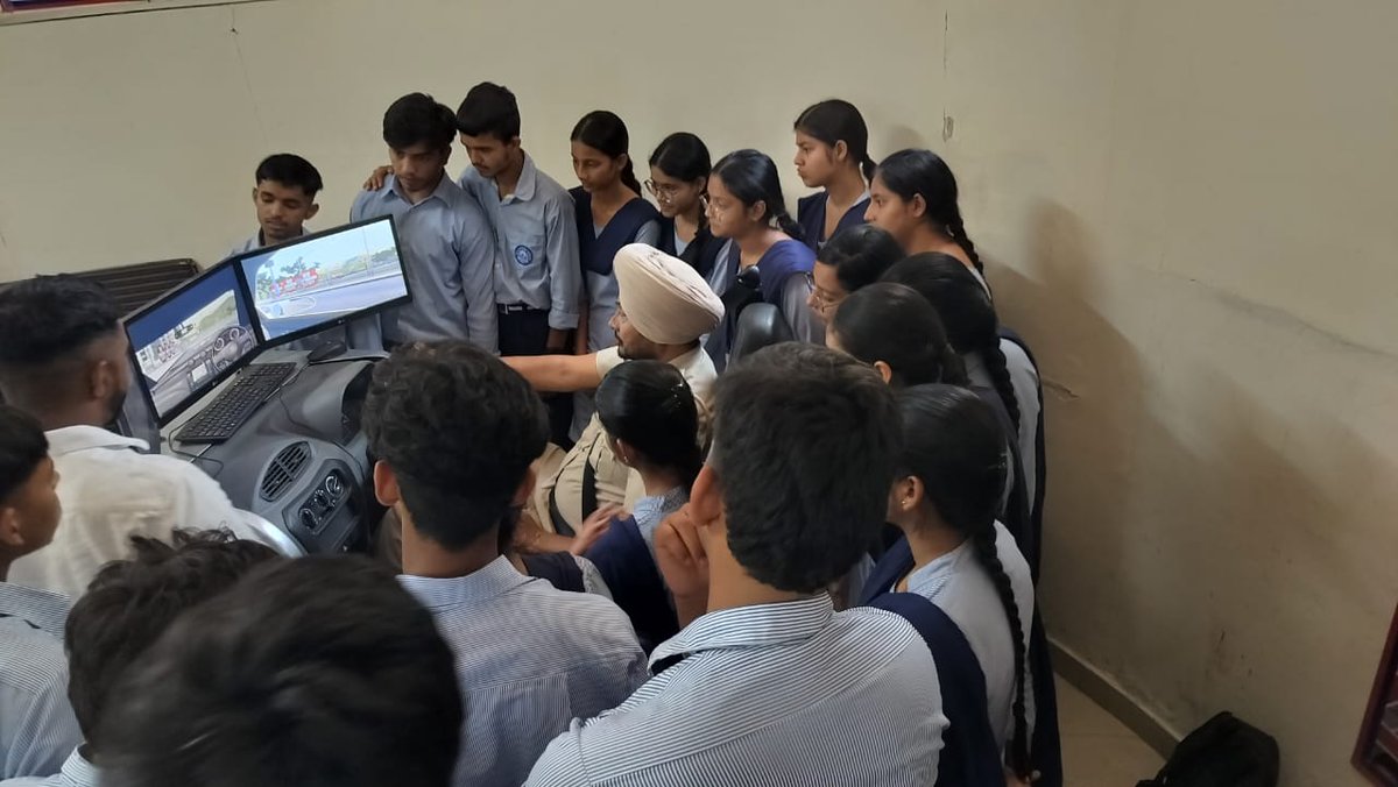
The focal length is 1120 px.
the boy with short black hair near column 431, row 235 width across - 0.46m.
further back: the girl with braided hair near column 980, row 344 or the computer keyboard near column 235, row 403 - The computer keyboard.
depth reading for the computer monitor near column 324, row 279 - 3.31m.
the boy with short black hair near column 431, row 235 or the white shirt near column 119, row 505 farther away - The boy with short black hair.
